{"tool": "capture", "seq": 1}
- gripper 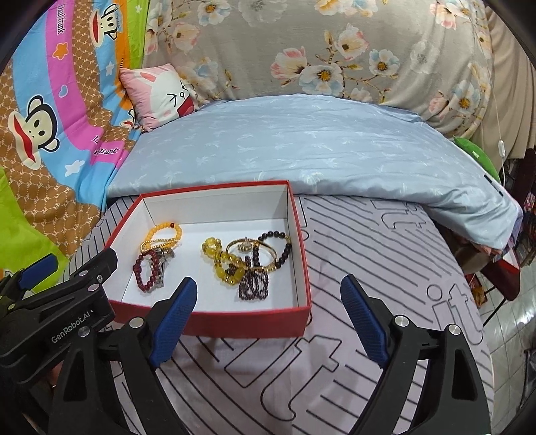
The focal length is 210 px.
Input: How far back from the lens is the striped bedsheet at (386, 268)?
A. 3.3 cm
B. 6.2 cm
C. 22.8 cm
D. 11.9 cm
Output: C
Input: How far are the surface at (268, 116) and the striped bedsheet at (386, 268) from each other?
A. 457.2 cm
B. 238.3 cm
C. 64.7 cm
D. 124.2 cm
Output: C
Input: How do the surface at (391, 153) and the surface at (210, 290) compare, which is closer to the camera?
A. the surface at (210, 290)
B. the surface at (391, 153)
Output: A
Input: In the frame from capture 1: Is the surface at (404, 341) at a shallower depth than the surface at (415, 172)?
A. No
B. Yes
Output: B
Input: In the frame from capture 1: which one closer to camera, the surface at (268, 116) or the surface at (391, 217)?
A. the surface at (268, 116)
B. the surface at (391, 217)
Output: B
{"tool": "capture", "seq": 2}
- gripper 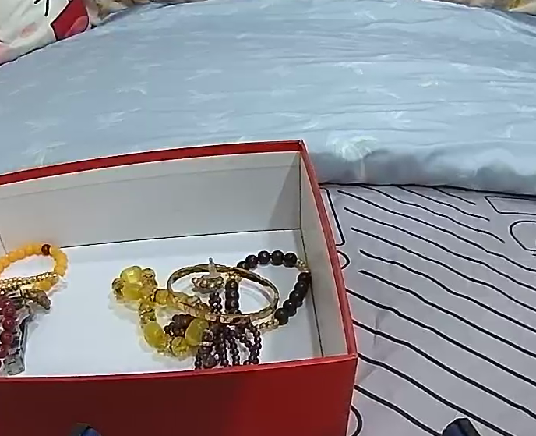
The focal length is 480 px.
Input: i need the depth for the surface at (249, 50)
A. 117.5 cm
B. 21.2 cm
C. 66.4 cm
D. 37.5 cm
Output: C
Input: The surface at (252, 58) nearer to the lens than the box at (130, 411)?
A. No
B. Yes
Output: A
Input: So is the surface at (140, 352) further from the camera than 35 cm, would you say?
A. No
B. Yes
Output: A
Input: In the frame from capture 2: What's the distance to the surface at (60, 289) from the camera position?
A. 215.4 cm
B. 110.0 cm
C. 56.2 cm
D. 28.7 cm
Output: D
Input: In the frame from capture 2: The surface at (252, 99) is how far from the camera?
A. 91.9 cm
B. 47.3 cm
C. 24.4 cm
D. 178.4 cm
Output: B
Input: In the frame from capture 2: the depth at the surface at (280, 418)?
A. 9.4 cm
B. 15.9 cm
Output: B
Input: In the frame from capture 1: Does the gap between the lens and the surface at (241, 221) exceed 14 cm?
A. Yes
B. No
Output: A
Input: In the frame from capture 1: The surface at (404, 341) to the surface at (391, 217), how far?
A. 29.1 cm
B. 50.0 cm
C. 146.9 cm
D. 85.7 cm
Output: A
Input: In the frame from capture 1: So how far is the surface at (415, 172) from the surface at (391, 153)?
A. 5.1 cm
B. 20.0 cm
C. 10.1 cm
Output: C
